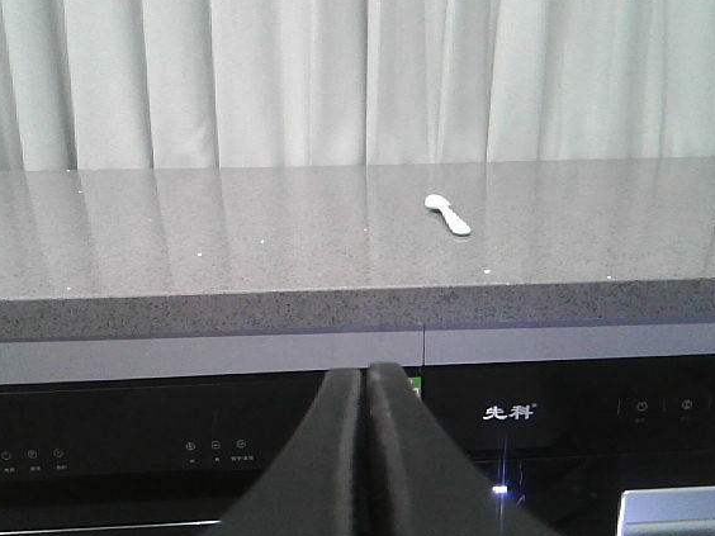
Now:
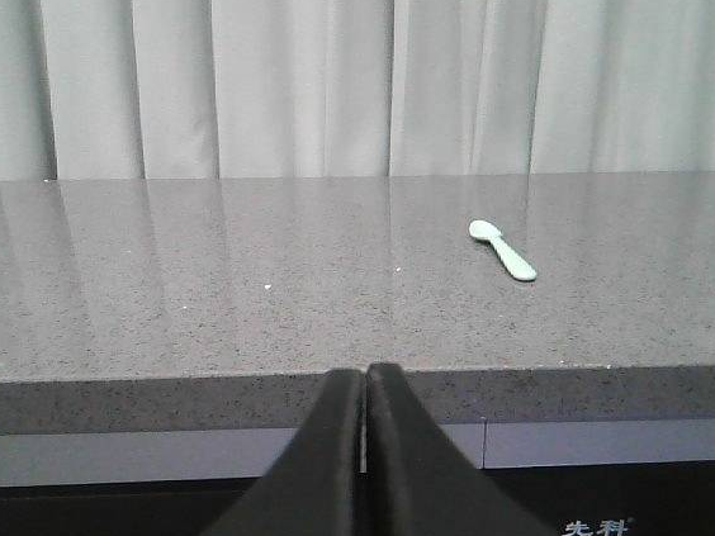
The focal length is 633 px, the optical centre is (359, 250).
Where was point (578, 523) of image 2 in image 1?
[495, 408]
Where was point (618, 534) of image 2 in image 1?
[525, 416]
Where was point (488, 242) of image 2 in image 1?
[438, 210]
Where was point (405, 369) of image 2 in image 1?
[363, 287]
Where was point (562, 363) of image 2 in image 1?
[475, 282]
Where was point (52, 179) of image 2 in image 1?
[73, 169]
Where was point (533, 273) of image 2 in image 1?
[468, 230]
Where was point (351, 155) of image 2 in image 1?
[332, 147]
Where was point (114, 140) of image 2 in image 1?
[127, 135]
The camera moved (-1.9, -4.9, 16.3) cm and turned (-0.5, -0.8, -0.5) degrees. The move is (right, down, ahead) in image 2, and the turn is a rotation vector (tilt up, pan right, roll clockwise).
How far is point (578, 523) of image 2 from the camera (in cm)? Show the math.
Same point in image 1: (495, 408)
Lens distortion: small
Without the rotation = (495, 408) rotated by (0.5, 0.8, 0.5) degrees = (503, 404)
Disparity in y = 404 - 523 = -119 px
Pixels from centre = 404 - 250 = 154 px
Depth = (focal length × move down - pixels from centre × move ahead) / disparity = (633 × (-4.9) - 154 × 16.3) / (-119) = (-3101.7 - 2510.2) / (-119) = -5611.9 / (-119) = 47.2 cm
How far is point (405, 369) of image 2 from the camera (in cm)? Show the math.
Same point in image 1: (363, 287)
Lens distortion: small
Without the rotation = (363, 287) rotated by (0.5, 0.8, 0.5) degrees = (372, 282)
Disparity in y = 282 - 369 = -87 px
Pixels from centre = 282 - 250 = 32 px
Depth = (focal length × move down - pixels from centre × move ahead) / disparity = (633 × (-4.9) - 32 × 16.3) / (-87) = (-3101.7 - 521.6) / (-87) = -3623.3 / (-87) = 41.6 cm
